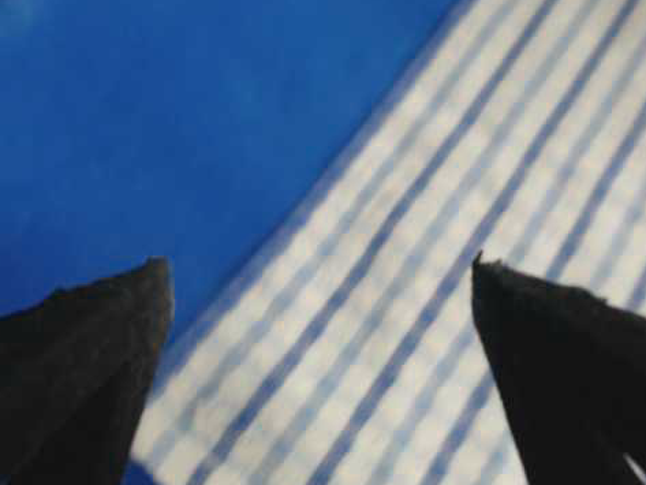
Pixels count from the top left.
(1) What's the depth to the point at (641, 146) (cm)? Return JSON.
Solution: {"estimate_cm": 32}
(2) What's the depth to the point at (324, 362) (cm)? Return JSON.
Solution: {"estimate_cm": 26}
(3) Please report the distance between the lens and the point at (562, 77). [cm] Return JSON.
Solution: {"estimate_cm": 33}
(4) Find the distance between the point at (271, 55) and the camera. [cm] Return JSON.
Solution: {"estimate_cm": 32}
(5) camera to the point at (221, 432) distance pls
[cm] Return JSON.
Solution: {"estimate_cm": 25}
